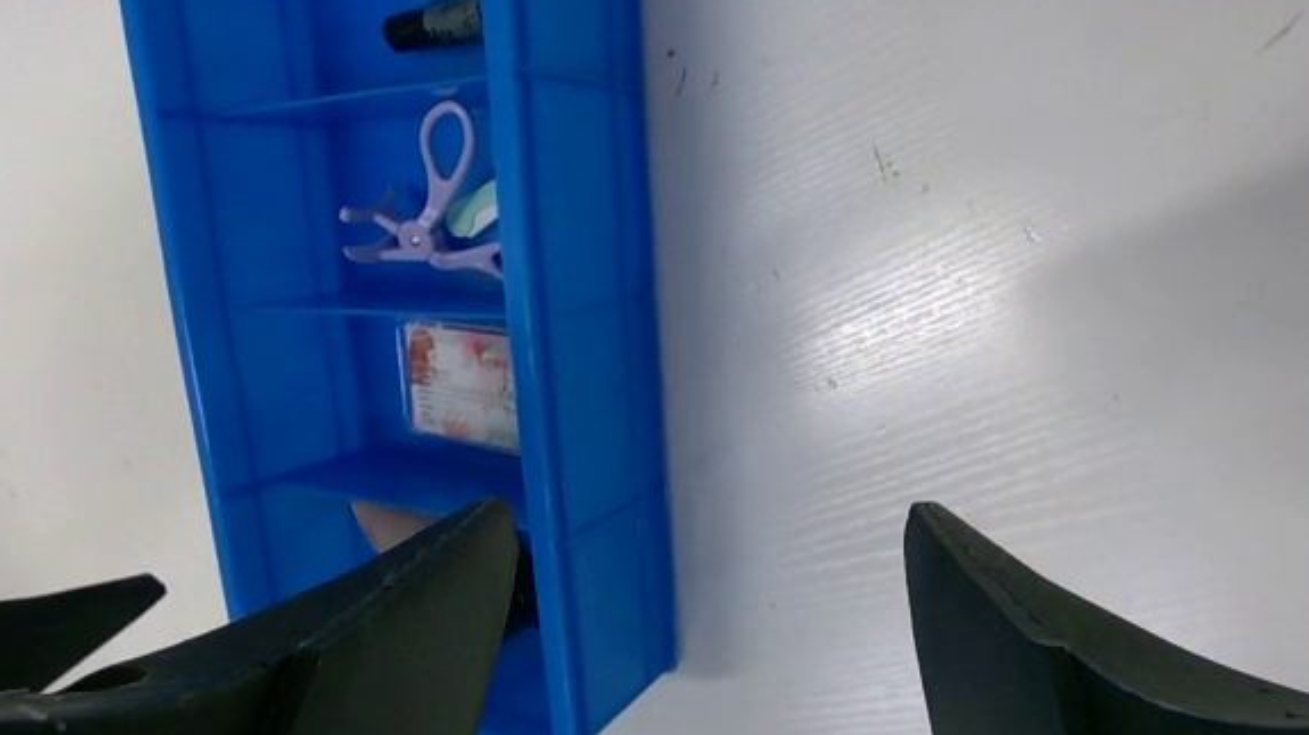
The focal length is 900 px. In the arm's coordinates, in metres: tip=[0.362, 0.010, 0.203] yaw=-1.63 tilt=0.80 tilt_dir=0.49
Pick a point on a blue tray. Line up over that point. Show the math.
Blue tray: pixel (278, 108)
Going straight down, the gripper lands at: (987, 360)
Offset right in the picture ≈ -0.286 m
Offset up in the picture ≈ 0.094 m
Picture right, in the arm's axes = (cos(yaw), sin(yaw)) = (cos(-1.63), sin(-1.63)) = (-0.059, -0.998)
Picture up, in the arm's axes = (-sin(yaw), cos(yaw)) = (0.998, -0.059)
Move = offset right × picture right + offset up × picture up = -0.286 × (-0.059, -0.998) + 0.094 × (0.998, -0.059) = (0.111, 0.280) m
Goal = tip + move = (0.362, 0.010) + (0.111, 0.280) = (0.473, 0.290) m
Length of the move = √(0.111² + 0.280²) = 0.301 m
Lined up before moving (within 0.02 m)? 0.301 ≥ 0.02, so no
